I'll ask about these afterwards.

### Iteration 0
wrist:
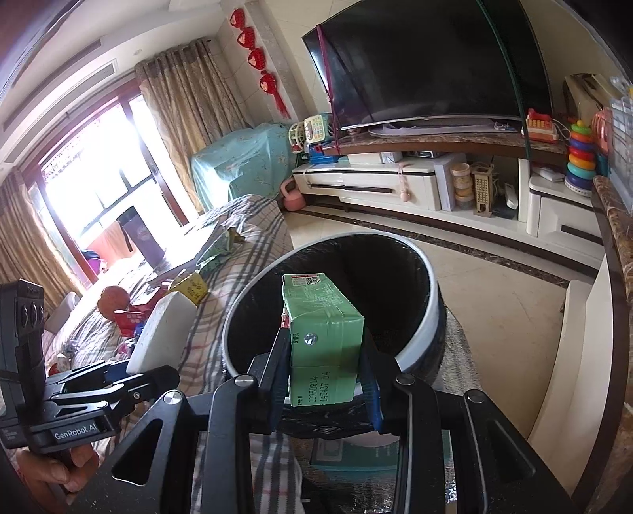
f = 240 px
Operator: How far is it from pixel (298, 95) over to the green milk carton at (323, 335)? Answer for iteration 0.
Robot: Approximately 2078 mm.

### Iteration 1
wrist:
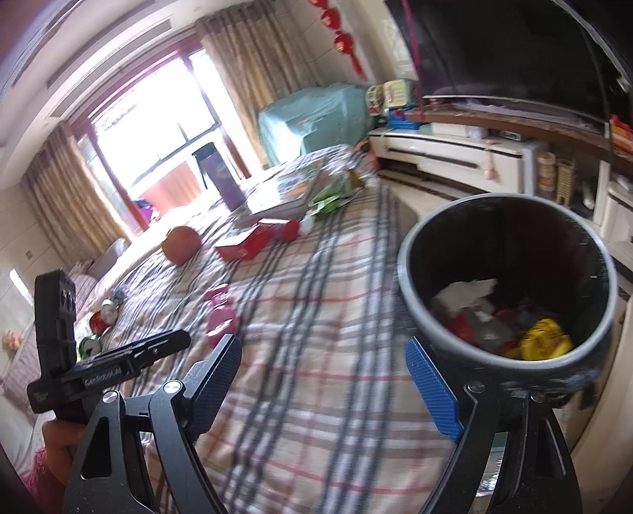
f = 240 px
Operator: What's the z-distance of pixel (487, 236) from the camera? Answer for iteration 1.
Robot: It's about 231 mm away.
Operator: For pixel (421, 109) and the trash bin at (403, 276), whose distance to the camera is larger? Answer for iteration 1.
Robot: Pixel (421, 109) is the more distant one.

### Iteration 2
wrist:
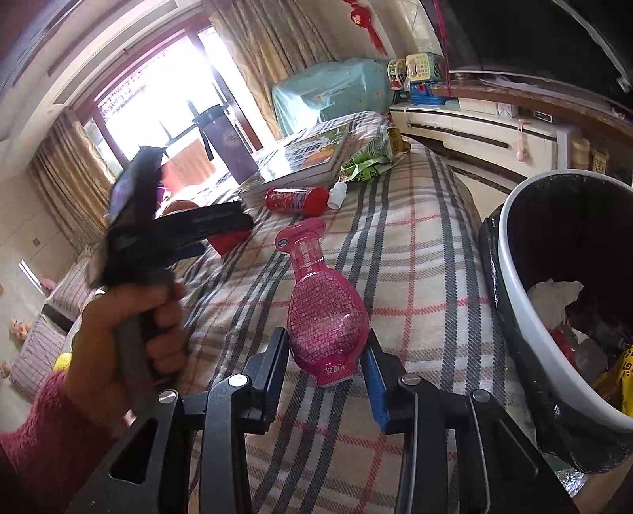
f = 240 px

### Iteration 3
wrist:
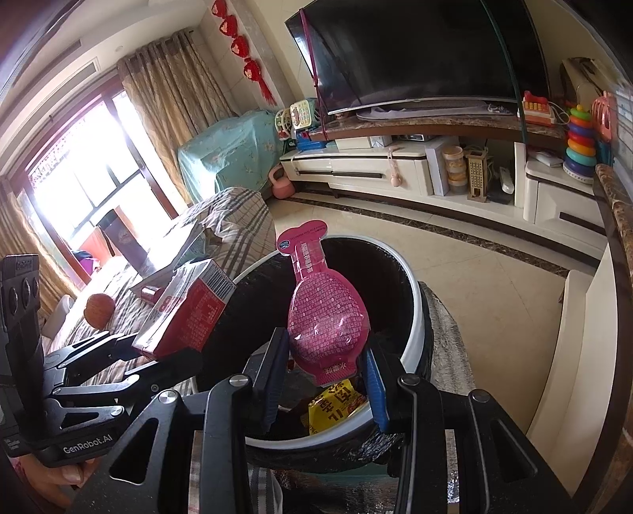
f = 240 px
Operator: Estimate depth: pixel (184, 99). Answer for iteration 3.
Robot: Somewhere near 1736 mm.
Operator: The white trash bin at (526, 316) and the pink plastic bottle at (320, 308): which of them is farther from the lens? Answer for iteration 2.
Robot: The pink plastic bottle is the more distant one.

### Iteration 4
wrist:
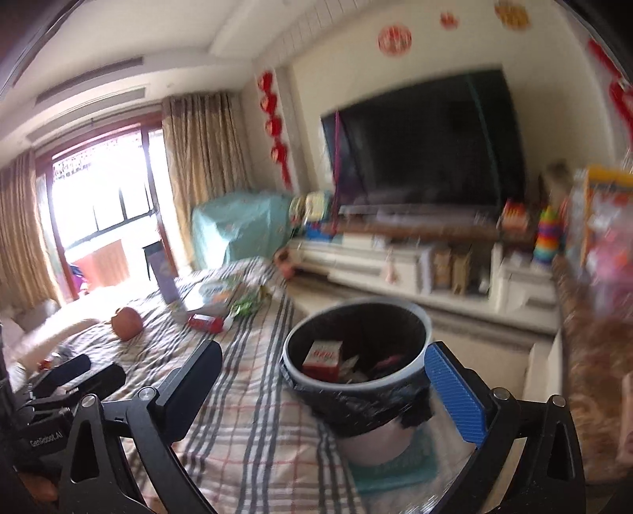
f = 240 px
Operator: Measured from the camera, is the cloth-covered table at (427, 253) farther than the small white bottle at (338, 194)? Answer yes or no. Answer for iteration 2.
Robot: no
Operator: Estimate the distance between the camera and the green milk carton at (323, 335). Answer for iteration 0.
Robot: The camera is 98 mm from the green milk carton at (323, 335).
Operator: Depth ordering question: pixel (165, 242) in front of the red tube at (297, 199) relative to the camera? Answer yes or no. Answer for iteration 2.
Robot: yes
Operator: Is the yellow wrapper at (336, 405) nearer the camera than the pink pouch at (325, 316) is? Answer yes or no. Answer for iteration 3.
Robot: no
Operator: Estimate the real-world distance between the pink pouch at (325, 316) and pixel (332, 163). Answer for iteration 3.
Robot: I'd say 1313 mm.
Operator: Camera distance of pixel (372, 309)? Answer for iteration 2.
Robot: About 144 mm.
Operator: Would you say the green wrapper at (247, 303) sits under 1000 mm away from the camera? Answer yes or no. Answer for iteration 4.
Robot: yes
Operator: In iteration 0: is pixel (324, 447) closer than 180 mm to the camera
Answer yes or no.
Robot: no
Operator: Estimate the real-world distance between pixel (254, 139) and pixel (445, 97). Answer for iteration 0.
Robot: It comes to 1490 mm.
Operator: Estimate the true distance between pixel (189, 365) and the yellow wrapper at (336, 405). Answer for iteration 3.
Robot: I get 107 mm.
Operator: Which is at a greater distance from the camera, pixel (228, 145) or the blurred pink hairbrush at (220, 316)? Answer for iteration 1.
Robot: I think pixel (228, 145).
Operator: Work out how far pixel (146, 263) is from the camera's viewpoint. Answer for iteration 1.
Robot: Roughly 598 mm from the viewpoint.
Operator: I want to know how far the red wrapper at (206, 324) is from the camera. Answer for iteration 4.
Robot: Estimated at 433 mm.
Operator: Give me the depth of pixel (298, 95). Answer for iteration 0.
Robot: I'd estimate 1582 mm.
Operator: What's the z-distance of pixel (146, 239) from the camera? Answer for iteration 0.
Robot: I'd estimate 550 mm.
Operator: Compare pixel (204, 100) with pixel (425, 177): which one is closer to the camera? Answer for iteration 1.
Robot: Pixel (425, 177) is nearer the lens.
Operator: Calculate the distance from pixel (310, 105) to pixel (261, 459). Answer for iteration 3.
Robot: The distance is about 1614 mm.
